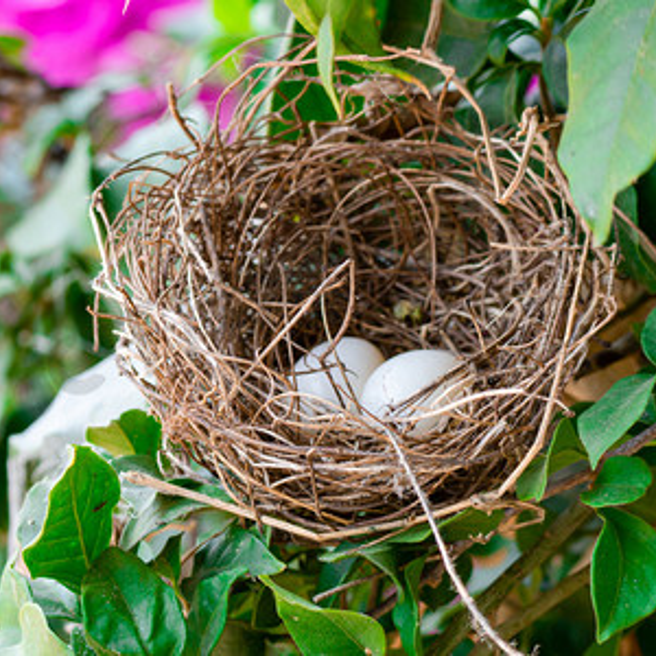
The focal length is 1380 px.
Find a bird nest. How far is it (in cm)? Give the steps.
Pixel: (353, 274)
Opposite edges: (103, 252), (593, 331)
Size in pixels = sqrt((593 - 103)^2 + (331 - 252)^2) = 496 px
Real size ≈ 11.6 cm
Distance from the camera = focal length * real size / size in pixels = 1380 * 11.6 / 496 = 32.3 cm
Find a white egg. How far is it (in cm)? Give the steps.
Pixel: (410, 385)
Opposite edges: (366, 410), (460, 361)
Size in pixels = sqrt((460 - 366)^2 + (410 - 361)^2) = 106 px
Real size ≈ 2.6 cm
Distance from the camera = focal length * real size / size in pixels = 1380 * 2.6 / 106 = 33.8 cm
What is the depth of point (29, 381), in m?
0.441
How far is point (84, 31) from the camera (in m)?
0.465
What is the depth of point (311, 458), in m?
0.285
